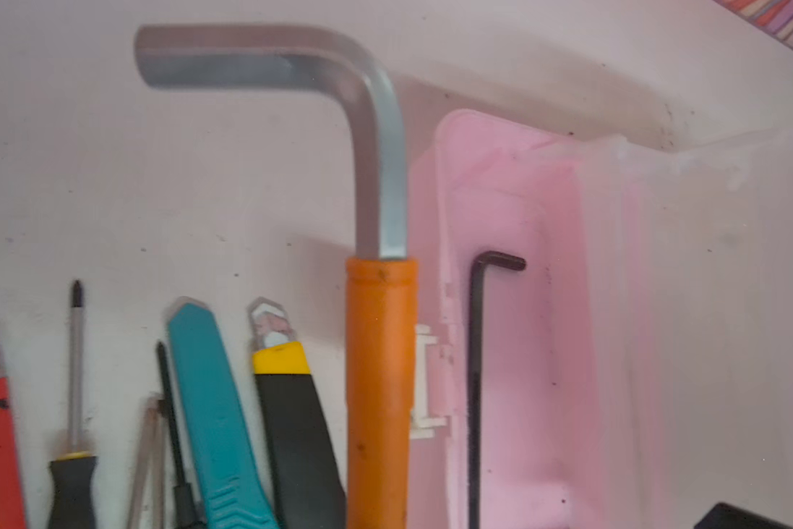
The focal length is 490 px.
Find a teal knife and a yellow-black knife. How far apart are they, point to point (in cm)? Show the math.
Teal knife: pixel (224, 459), depth ≈ 23.9 cm
Yellow-black knife: pixel (296, 443), depth ≈ 25.4 cm
Difference in the image plane ≈ 3.4 cm
Depth difference = 25.4 - 23.9 = 1.5 cm
Distance = sqrt(difference in the image plane^2 + depth difference^2) = sqrt(3.4^2 + 1.5^2) = 3.7 cm
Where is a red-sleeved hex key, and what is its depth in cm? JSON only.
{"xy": [3, 475], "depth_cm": 20.5}
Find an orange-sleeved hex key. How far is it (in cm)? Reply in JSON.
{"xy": [377, 398], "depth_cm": 7.7}
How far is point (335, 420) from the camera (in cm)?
28.1
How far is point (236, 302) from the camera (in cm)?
26.6
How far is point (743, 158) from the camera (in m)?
0.286
